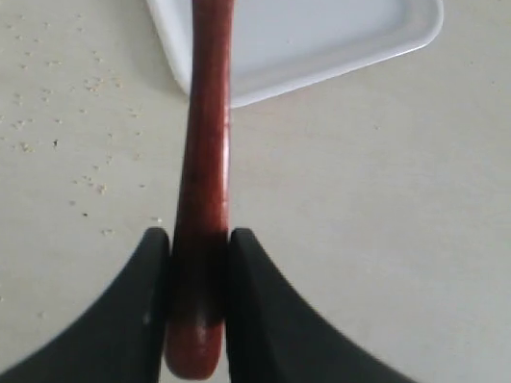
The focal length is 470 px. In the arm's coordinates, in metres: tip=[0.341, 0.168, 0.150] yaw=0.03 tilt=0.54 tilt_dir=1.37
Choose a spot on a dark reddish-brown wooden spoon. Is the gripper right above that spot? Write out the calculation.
Dark reddish-brown wooden spoon: pixel (201, 324)
Where the gripper would land: (199, 262)
Error right in the image ~ -0.002 m
Error up in the image ~ -0.011 m
Image right, in the arm's axes = (cos(yaw), sin(yaw)) = (cos(0.03), sin(0.03)) = (1.000, 0.030)
Image up, in the arm's axes = (-sin(yaw), cos(yaw)) = (-0.030, 1.000)
Move = error right * image right + error up * image up = -0.002 * (1.000, 0.030) + (-0.011) * (-0.030, 1.000) = (-0.002, -0.011) m
Target = tip + move = (0.341, 0.168) + (-0.002, -0.011) = (0.339, 0.157) m
Distance to move = sqrt((-0.002)**2 + (-0.011)**2) = 0.011 m
Lined up (within 0.02 m)? 0.011 < 0.02, so yes
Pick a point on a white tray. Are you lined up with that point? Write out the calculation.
White tray: pixel (336, 0)
Where the gripper would land: (199, 262)
Error right in the image ~ 0.116 m
Error up in the image ~ 0.158 m
Image right, in the arm's axes = (cos(yaw), sin(yaw)) = (cos(0.03), sin(0.03)) = (1.000, 0.030)
Image up, in the arm's axes = (-sin(yaw), cos(yaw)) = (-0.030, 1.000)
Move = error right * image right + error up * image up = 0.116 * (1.000, 0.030) + 0.158 * (-0.030, 1.000) = (0.111, 0.161) m
Target = tip + move = (0.341, 0.168) + (0.111, 0.161) = (0.452, 0.329) m
Distance to move = sqrt(0.111**2 + 0.161**2) = 0.196 m
Lined up (within 0.02 m)? 0.196 >= 0.02, so no
